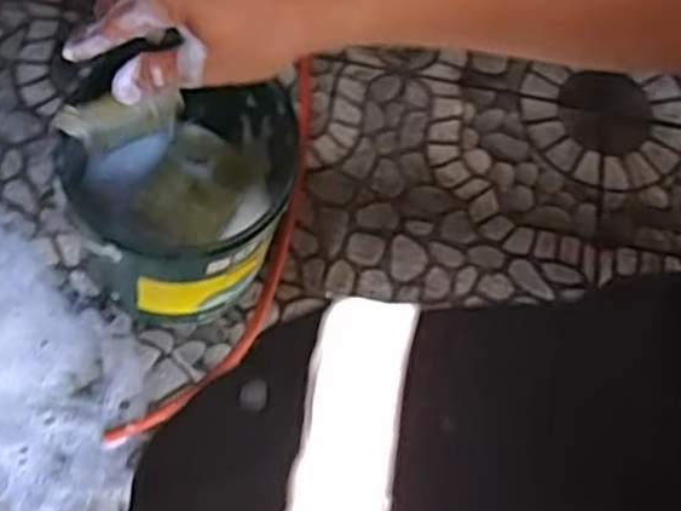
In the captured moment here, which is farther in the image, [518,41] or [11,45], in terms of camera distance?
[11,45]

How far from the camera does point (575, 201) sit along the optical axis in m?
0.871

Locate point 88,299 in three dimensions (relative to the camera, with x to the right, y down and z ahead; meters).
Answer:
(-0.219, 0.039, 0.753)

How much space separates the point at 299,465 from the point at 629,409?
156mm

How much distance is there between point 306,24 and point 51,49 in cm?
43.2

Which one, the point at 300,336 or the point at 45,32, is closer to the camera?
the point at 300,336

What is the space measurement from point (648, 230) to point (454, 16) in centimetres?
46.5

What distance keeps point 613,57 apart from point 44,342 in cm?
49.8

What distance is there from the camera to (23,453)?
695 millimetres

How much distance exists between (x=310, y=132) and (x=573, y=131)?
254 millimetres

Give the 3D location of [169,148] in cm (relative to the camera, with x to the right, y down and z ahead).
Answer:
(-14.1, -8.9, 72.4)

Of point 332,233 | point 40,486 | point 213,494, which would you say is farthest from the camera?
point 332,233

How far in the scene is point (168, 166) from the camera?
0.722 m

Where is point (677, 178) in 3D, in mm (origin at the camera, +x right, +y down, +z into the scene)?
(313, -72, 899)

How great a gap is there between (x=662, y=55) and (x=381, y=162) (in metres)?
0.410

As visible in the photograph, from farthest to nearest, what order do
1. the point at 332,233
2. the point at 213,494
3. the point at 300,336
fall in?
1. the point at 332,233
2. the point at 300,336
3. the point at 213,494

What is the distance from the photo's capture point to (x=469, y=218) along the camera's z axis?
847mm

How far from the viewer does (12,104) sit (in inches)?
31.61

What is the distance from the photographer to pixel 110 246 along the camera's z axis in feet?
1.935

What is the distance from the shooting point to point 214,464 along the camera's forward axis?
1.465ft

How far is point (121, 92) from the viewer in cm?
53.0

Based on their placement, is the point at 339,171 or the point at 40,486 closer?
the point at 40,486

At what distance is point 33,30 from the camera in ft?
2.723
